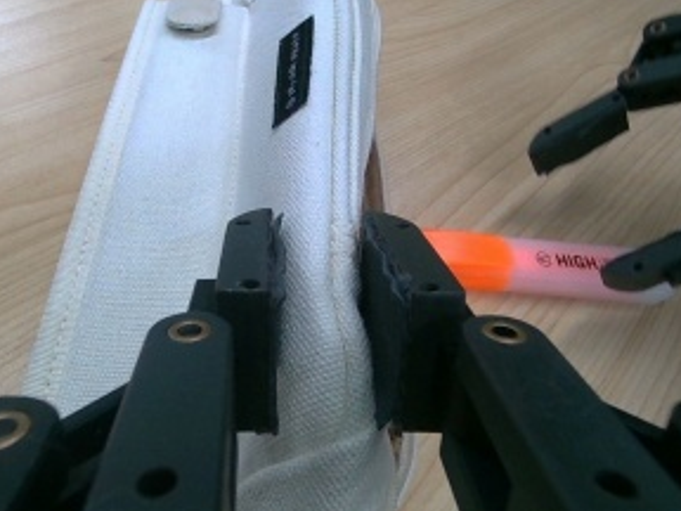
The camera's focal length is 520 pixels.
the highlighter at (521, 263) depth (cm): 22
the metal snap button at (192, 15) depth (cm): 24
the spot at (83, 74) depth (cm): 23
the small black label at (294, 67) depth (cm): 17
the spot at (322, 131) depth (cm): 13
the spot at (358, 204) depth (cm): 12
